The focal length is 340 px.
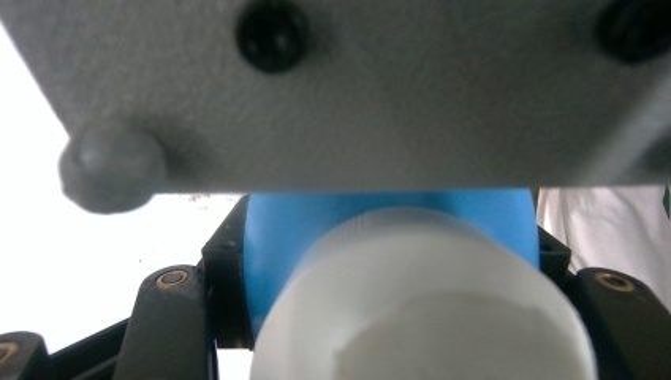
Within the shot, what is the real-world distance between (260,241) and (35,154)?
335 millimetres

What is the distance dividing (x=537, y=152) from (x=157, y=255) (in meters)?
0.34

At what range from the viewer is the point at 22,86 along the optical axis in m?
0.29

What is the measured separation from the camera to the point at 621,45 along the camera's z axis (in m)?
0.04

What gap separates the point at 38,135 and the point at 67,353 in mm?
317

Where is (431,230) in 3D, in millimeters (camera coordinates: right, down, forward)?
(17, 7, 62)

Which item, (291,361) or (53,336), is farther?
(53,336)

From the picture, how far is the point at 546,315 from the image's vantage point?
0.05 meters

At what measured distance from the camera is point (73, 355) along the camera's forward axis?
2.80 inches

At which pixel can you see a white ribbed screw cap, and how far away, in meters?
(418, 309), 0.051 meters

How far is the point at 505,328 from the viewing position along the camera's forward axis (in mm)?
51

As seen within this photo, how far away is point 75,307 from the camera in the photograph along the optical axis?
32.3 centimetres

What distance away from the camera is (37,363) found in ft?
0.21

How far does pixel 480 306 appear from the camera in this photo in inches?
2.03

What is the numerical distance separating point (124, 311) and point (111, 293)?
2.0cm

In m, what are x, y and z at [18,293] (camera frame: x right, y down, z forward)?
(-0.297, 0.097, 0.320)

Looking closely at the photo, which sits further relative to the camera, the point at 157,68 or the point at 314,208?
the point at 314,208

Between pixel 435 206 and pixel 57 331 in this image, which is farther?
pixel 57 331
